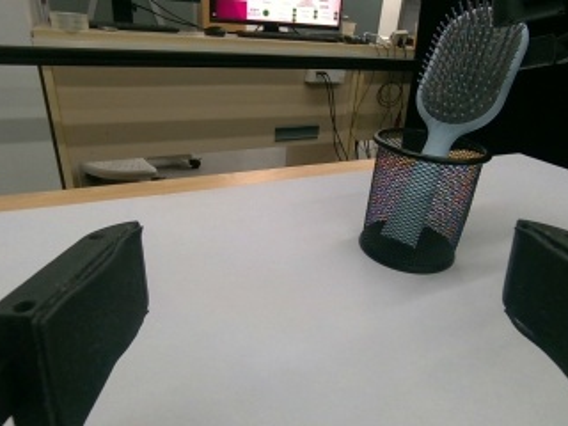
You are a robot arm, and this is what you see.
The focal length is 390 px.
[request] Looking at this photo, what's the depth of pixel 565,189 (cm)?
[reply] 52
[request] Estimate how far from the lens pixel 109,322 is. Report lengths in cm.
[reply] 8
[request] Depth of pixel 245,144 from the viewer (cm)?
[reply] 157
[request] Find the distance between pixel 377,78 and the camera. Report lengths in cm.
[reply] 166
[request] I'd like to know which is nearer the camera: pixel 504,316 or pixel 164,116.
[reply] pixel 504,316
